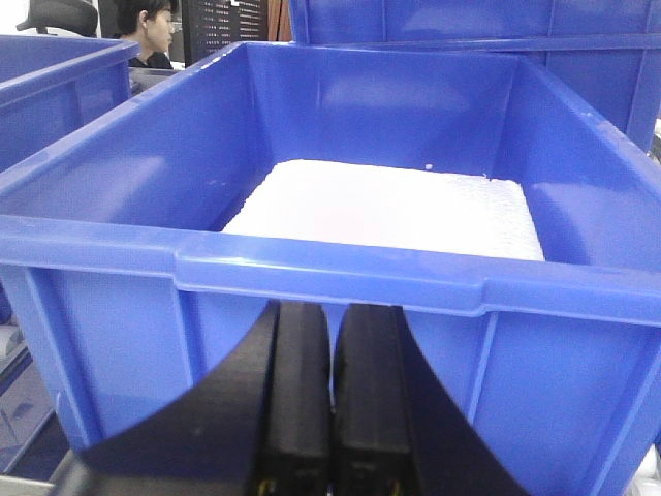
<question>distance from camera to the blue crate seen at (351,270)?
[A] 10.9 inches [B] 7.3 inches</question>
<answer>B</answer>
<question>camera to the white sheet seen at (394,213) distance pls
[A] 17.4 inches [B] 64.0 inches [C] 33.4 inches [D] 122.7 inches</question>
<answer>A</answer>
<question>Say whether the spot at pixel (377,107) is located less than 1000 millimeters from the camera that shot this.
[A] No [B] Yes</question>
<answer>B</answer>
